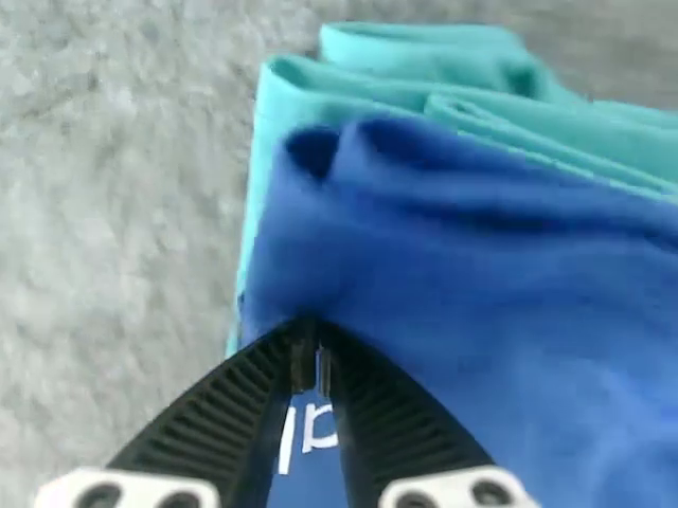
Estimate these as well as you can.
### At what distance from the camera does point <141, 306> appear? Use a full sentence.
Measured from the camera, point <141, 306> is 14.9 cm away.

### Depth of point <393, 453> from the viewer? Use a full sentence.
From the viewpoint of this photo, point <393, 453> is 8.5 cm away.

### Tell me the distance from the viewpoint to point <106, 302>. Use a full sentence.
The camera sees point <106, 302> at a depth of 14.9 cm.

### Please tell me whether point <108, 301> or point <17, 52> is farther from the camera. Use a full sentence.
Between point <108, 301> and point <17, 52>, the object deeper in the scene is point <108, 301>.

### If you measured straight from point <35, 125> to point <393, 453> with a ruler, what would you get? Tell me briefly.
Straight-line distance, point <35, 125> to point <393, 453>: 12.6 cm.

